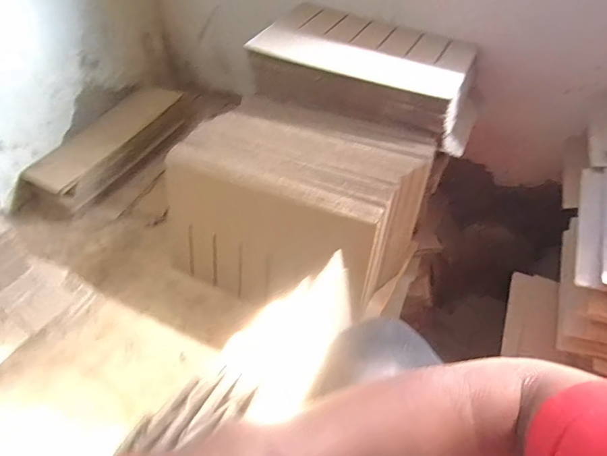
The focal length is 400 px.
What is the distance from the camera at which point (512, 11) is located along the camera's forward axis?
619mm

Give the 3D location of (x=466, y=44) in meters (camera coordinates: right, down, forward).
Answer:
(0.286, -0.323, 0.703)

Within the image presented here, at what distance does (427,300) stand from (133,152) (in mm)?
695

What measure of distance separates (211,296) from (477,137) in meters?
0.596

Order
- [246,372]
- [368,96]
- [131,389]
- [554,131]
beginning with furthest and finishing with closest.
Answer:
[554,131] > [368,96] > [131,389] > [246,372]

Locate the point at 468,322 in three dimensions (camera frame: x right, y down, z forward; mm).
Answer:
(441, 251, 1070)

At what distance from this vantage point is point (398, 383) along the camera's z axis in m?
0.268

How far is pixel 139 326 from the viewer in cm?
63.7

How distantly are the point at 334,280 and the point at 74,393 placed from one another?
0.455m

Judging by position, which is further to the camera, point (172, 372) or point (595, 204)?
point (172, 372)

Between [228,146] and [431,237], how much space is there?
1.378ft

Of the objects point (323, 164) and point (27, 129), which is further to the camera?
point (27, 129)

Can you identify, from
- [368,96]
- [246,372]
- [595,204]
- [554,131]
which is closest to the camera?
[246,372]

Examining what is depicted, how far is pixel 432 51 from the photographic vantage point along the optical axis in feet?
2.328

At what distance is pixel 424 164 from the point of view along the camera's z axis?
0.578 m

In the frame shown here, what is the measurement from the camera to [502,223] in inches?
37.16

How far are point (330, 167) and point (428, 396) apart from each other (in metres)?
0.376

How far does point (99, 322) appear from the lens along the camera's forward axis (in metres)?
0.644

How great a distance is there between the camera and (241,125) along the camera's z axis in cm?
64.8

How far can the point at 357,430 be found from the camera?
0.805 ft

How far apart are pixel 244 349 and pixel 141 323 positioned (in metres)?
0.318

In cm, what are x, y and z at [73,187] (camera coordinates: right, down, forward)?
(-45.5, -8.1, 79.1)

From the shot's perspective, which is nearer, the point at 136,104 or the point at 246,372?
the point at 246,372
